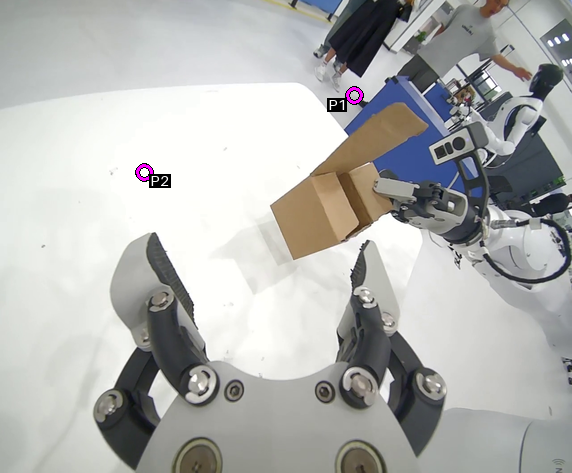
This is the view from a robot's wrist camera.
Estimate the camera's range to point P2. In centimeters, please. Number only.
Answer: 27.7
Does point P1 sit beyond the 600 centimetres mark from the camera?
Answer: No
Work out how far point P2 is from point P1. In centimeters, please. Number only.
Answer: 342.2
